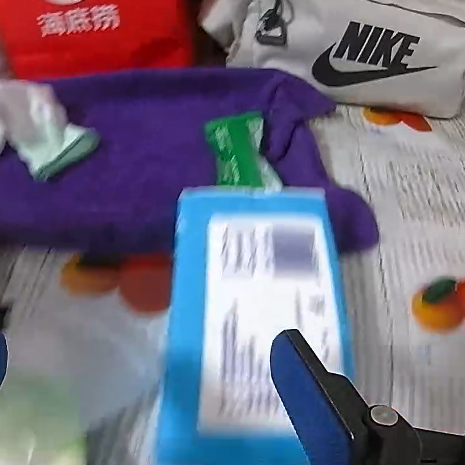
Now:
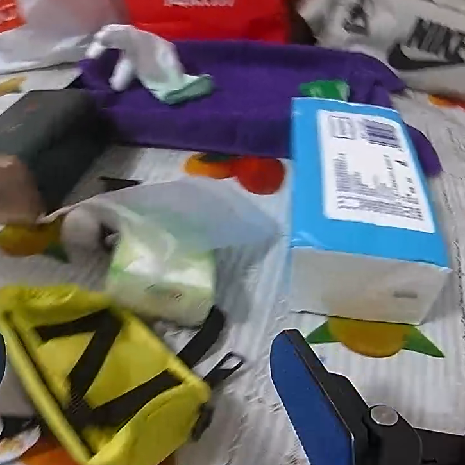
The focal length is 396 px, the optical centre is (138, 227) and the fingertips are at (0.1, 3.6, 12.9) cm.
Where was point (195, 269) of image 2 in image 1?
[64, 460]
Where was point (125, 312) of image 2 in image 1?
out of view
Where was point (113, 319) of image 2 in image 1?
out of view
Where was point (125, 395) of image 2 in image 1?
out of view
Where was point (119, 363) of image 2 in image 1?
out of view
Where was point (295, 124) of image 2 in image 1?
[179, 244]
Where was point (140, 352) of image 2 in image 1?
out of view
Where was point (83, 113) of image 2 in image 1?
out of view
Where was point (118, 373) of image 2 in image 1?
out of view
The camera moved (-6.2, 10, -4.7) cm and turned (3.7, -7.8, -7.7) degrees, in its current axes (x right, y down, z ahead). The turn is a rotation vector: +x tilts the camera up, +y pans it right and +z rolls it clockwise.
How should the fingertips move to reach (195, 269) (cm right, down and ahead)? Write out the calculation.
Same point in image 1: (64, 460)
Lens distortion: too large to triangulate
Estimated depth ≈ 21.4 cm
Right of the camera = (x - centre x) × depth / focal length = (195 - 138) × 21.4 / 396 = 3.1 cm
Down from the camera = (y - centre y) × depth / focal length = (269 - 227) × 21.4 / 396 = 2.3 cm
From the fingertips = (right, down, depth) - fingertips = (3.1, 2.3, 21.4) - (0.1, 3.6, 12.9) = (3.0, -1.3, 8.5) cm
Between the fingers? no
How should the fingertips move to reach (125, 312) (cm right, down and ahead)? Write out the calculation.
Same point in image 1: out of view, so can't triangulate
Estimated depth ≈ 20.3 cm
Right of the camera = (x - centre x) × depth / focal length = (125 - 138) × 20.3 / 396 = -0.7 cm
Down from the camera = (y - centre y) × depth / focal length = (312 - 227) × 20.3 / 396 = 4.4 cm
From the fingertips = (right, down, depth) - fingertips = (-0.7, 4.4, 20.3) - (0.1, 3.6, 12.9) = (-0.8, 0.8, 7.4) cm
Between the fingers? no
